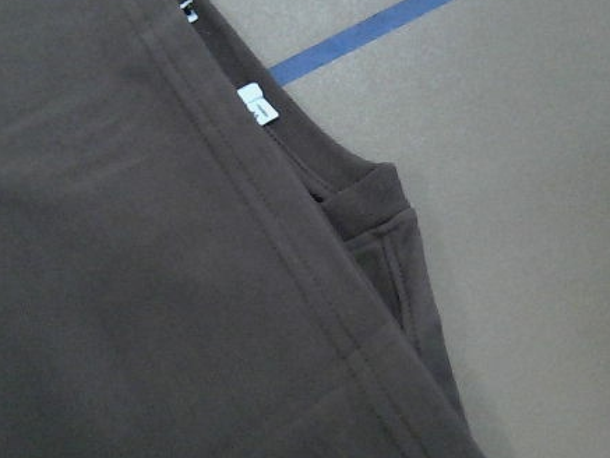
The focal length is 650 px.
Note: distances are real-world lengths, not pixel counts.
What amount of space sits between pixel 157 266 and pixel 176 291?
12 millimetres

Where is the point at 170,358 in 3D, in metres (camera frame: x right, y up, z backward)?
(-0.047, -0.045, -0.222)

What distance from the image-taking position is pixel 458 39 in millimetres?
256

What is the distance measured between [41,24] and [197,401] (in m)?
0.18

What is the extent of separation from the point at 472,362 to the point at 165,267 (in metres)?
0.11

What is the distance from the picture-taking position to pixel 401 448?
0.675ft

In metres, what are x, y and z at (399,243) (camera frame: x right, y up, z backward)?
(0.033, -0.005, -0.228)

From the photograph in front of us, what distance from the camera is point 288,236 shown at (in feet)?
0.76

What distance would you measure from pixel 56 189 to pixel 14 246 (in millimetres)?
27

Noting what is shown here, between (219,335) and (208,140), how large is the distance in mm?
76

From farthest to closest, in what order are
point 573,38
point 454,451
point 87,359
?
point 573,38 → point 87,359 → point 454,451

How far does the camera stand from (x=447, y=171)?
9.36 inches

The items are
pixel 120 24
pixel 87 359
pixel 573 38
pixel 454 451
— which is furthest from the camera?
pixel 120 24

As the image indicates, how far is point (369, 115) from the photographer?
24.8 centimetres

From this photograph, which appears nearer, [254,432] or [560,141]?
[254,432]

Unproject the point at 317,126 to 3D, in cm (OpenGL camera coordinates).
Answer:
(0.5, 3.9, -24.8)

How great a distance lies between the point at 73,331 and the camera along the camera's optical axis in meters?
0.23

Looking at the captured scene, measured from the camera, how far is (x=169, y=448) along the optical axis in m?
0.21

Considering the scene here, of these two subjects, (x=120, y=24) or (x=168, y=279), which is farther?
(x=120, y=24)

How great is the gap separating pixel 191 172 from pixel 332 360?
0.292 ft

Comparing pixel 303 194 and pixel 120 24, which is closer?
pixel 303 194

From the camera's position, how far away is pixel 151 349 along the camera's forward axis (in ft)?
0.73

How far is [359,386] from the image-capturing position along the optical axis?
0.701ft
